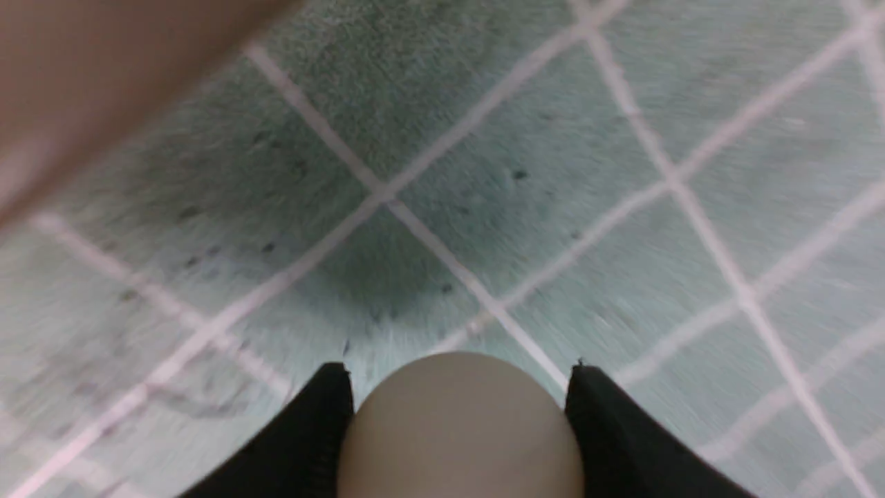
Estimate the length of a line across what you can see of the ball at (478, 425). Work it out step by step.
True size: about 3.5 cm
Edges: (350, 425), (568, 425)
Size in the image = 568 - 350 = 218 px
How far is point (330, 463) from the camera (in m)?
0.097
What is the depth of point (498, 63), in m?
0.126
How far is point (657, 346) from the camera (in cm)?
16.7
